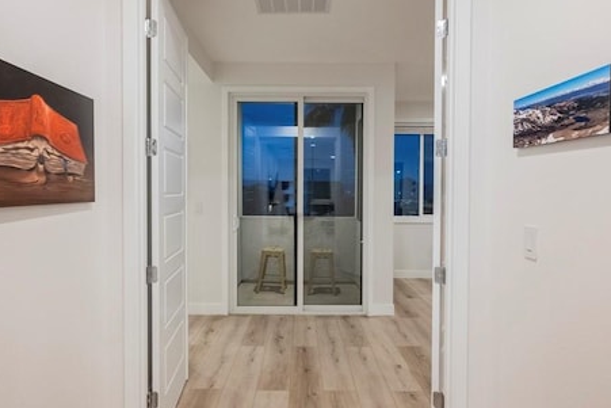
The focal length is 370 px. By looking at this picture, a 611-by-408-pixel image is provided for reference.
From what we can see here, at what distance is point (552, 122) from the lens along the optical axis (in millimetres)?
1333

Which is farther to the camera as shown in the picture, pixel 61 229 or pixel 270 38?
pixel 270 38

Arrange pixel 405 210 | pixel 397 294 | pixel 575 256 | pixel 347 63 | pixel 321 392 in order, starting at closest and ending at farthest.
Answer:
pixel 575 256 → pixel 321 392 → pixel 347 63 → pixel 397 294 → pixel 405 210

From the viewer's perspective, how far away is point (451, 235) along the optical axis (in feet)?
5.94

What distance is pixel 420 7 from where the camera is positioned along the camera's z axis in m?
2.74

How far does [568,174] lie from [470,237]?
1.94ft

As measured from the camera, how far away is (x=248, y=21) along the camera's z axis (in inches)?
116

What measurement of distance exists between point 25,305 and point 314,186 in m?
3.25

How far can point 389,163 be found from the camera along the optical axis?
4.10m

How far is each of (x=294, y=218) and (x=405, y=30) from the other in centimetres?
221

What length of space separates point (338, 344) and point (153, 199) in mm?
2263

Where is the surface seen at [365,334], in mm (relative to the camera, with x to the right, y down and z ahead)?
(576, 1263, 3642)

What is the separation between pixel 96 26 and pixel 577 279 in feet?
7.16

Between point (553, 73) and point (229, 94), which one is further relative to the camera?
point (229, 94)

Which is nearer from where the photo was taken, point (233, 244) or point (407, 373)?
point (407, 373)

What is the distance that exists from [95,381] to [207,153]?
2.67 m

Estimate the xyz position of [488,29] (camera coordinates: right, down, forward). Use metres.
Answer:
(0.87, -0.83, 1.78)

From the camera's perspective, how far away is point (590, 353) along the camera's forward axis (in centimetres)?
121

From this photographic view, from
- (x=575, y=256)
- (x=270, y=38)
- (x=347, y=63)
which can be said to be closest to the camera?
(x=575, y=256)

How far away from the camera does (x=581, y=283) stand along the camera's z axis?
1238mm

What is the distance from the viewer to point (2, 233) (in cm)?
113

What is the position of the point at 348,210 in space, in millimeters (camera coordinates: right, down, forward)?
(497, 77, 4300)

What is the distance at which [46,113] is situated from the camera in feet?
4.19
